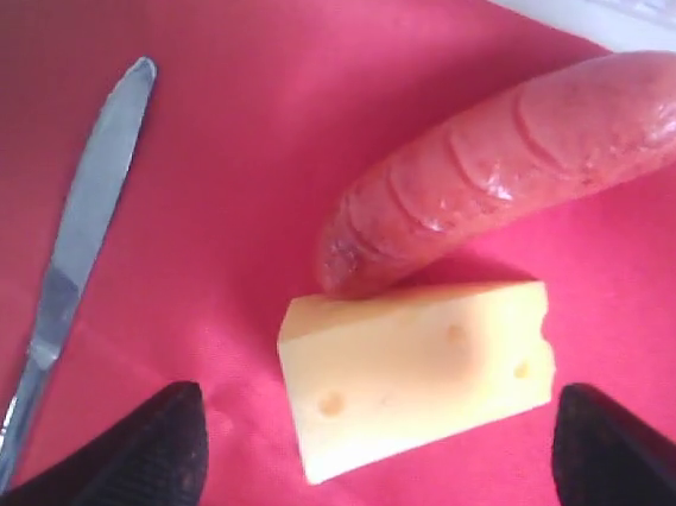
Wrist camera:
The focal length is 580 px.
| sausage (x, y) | (522, 160) |
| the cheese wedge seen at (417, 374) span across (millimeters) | 35 |
